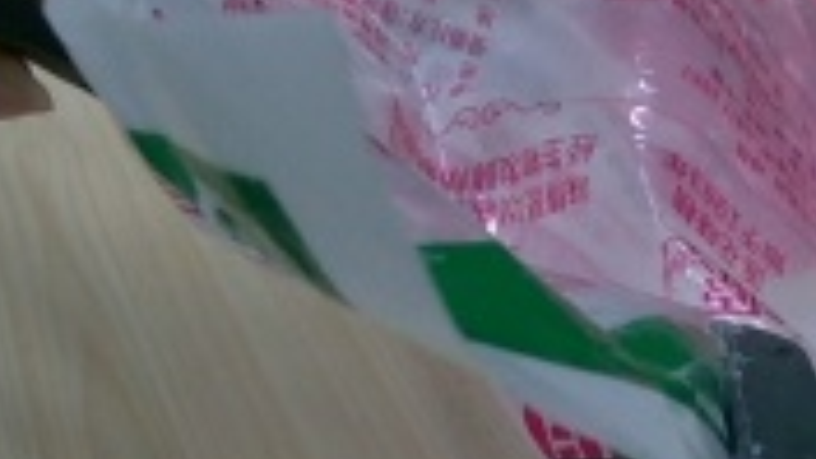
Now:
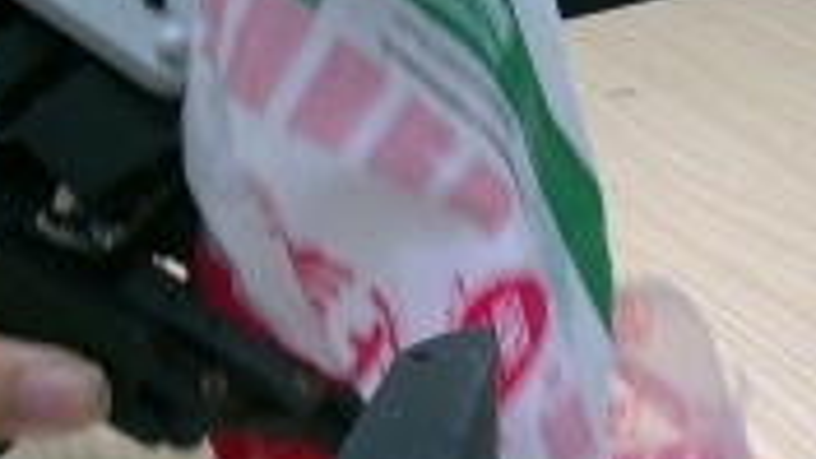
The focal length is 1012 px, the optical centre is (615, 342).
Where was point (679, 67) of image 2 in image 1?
out of view
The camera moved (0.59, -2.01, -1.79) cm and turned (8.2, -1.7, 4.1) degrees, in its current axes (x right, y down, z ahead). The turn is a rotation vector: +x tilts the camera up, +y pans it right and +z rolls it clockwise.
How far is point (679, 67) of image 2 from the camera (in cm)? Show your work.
In image 1: out of view, so can't triangulate
Depth ~ 58.8 cm
